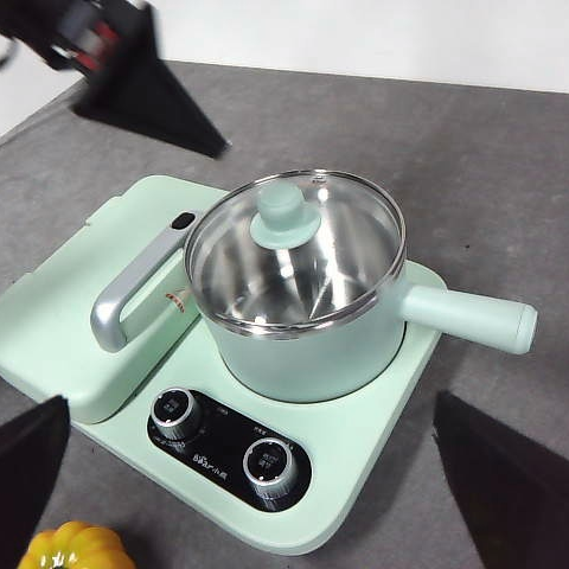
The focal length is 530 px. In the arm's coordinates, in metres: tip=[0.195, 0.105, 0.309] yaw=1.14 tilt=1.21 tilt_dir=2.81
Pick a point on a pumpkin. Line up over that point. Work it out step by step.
Pumpkin: pixel (74, 545)
Where the gripper would land: below the image
Offset right in the image: about -0.184 m
Offset up in the image: about 0.077 m
Image right, in the arm's axes = (cos(yaw), sin(yaw)) = (cos(1.14), sin(1.14)) = (0.418, 0.909)
Image up, in the arm's axes = (-sin(yaw), cos(yaw)) = (-0.909, 0.418)
Move = offset right * image right + offset up * image up = -0.184 * (0.418, 0.909) + 0.077 * (-0.909, 0.418) = (-0.147, -0.135) m
New position = tip + move = (0.195, 0.105) + (-0.147, -0.135) = (0.048, -0.030) m
Length of the move = sqrt((-0.147)^2 + (-0.135)^2) = 0.200 m
Already lined up (within 0.02 m)? 0.200 >= 0.02, so no
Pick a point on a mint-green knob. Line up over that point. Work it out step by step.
Mint-green knob: pixel (285, 222)
Where the gripper would land: below the image
Offset right in the image: about -0.005 m
Offset up in the image: about 0.215 m
Image right, in the arm's axes = (cos(yaw), sin(yaw)) = (cos(1.14), sin(1.14)) = (0.418, 0.909)
Image up, in the arm's axes = (-sin(yaw), cos(yaw)) = (-0.909, 0.418)
Move = offset right * image right + offset up * image up = -0.005 * (0.418, 0.909) + 0.215 * (-0.909, 0.418) = (-0.198, 0.085) m
New position = tip + move = (0.195, 0.105) + (-0.198, 0.085) = (-0.003, 0.190) m
Length of the move = sqrt((-0.198)^2 + 0.085^2) = 0.215 m
Already lined up (within 0.02 m)? 0.215 >= 0.02, so no
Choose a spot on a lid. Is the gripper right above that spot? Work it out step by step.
Lid: pixel (291, 257)
Where the gripper would land: below the image
Offset right in the image: about -0.006 m
Offset up in the image: about 0.203 m
Image right, in the arm's axes = (cos(yaw), sin(yaw)) = (cos(1.14), sin(1.14)) = (0.418, 0.909)
Image up, in the arm's axes = (-sin(yaw), cos(yaw)) = (-0.909, 0.418)
Move = offset right * image right + offset up * image up = -0.006 * (0.418, 0.909) + 0.203 * (-0.909, 0.418) = (-0.187, 0.079) m
New position = tip + move = (0.195, 0.105) + (-0.187, 0.079) = (0.008, 0.184) m
Length of the move = sqrt((-0.187)^2 + 0.079^2) = 0.203 m
Lined up (within 0.02 m)? 0.203 >= 0.02, so no
